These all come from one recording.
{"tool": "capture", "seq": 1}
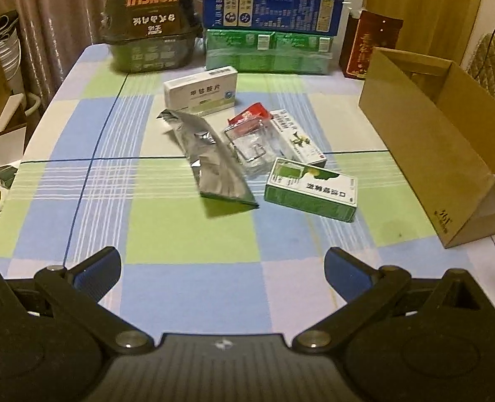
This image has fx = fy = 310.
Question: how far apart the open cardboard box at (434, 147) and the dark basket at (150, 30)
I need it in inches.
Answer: 20.6

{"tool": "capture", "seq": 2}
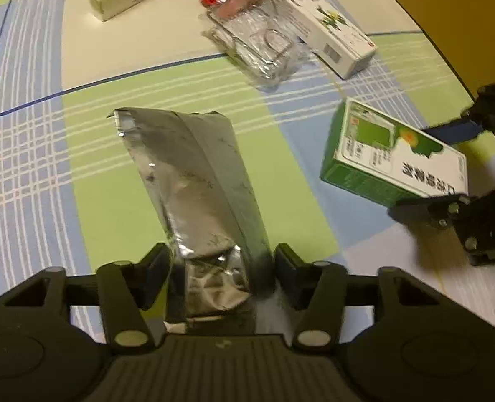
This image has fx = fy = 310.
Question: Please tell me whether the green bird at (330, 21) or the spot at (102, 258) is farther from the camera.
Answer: green bird at (330, 21)

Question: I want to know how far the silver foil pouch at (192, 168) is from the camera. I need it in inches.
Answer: 5.0

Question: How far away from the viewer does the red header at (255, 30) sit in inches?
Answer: 8.8

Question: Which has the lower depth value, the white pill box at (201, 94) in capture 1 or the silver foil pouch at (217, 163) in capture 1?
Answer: silver foil pouch

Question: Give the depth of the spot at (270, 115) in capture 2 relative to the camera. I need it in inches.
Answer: 8.7

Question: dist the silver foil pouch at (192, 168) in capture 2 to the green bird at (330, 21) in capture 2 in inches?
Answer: 7.9

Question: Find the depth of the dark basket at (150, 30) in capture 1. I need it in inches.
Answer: 19.8

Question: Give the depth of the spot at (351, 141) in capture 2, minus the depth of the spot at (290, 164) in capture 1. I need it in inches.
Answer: -8.4

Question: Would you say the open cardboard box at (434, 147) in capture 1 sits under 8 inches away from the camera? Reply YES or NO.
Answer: NO

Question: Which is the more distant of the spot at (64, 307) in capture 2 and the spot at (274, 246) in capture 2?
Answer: spot at (274, 246) in capture 2

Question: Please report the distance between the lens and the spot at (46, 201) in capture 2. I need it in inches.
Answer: 6.8

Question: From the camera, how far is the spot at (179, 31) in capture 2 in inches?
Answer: 9.2

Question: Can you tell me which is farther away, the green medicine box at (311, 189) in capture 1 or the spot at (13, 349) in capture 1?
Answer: green medicine box at (311, 189) in capture 1

